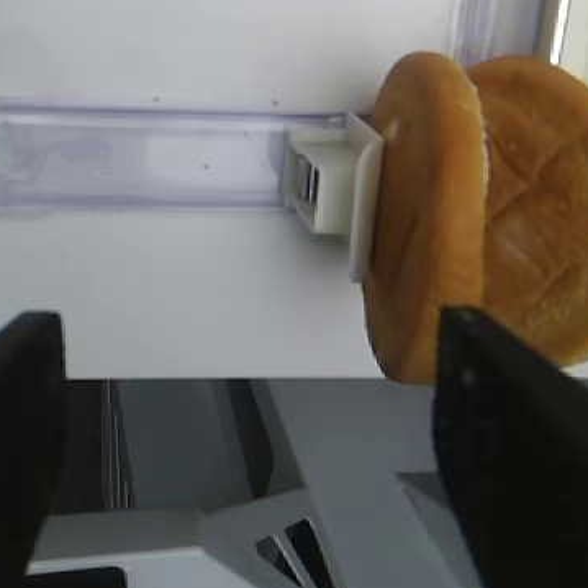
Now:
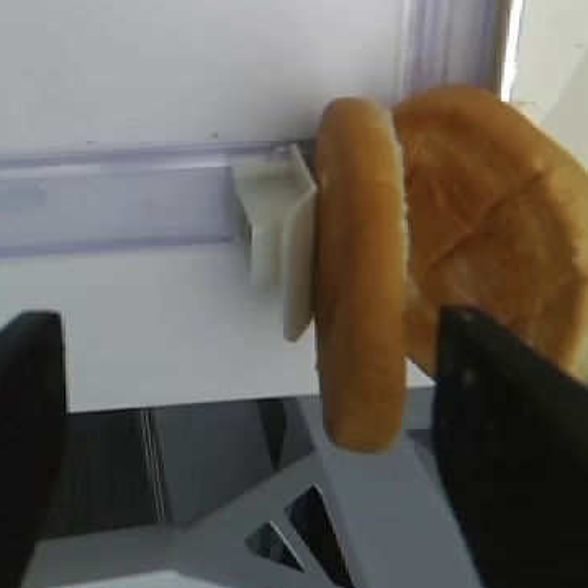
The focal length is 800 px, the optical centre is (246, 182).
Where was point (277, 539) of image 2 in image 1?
[278, 553]
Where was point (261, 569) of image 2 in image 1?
[268, 573]
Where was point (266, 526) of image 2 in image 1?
[269, 538]
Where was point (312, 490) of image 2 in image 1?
[304, 522]
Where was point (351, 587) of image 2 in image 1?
out of view
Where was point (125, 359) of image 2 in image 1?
[164, 324]
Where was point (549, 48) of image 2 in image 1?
[586, 45]
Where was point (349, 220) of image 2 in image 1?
[433, 143]
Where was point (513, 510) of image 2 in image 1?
on the gripper
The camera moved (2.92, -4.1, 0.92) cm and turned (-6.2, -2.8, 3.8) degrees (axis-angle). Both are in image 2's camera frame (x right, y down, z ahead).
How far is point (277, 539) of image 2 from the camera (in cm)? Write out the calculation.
Match in image 1: (278, 553)
Lens distortion: small
Without the rotation = (278, 553) rotated by (6.2, 2.8, -3.8) degrees = (336, 450)
Shift in y = 450 − 539 = -89 px
Pixels from centre = 450 − 182 = 268 px
Depth = (focal length × move down − pixels from centre × move ahead) ÷ shift = (800 × (-4.1) − 268 × 0.92) ÷ (-89) = (-3280 − 246.56) ÷ (-89) = -3526.56 ÷ (-89) = 39.6 cm
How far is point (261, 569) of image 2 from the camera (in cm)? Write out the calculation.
Match in image 1: (268, 573)
Lens distortion: small
Without the rotation = (268, 573) rotated by (6.2, 2.8, -3.8) degrees = (327, 468)
Shift in y = 468 − 569 = -101 px
Pixels from centre = 468 − 182 = 286 px
Depth = (focal length × move down − pixels from centre × move ahead) ÷ shift = (800 × (-4.1) − 286 × 0.92) ÷ (-101) = (-3280 − 263.12) ÷ (-101) = -3543.12 ÷ (-101) = 35.1 cm
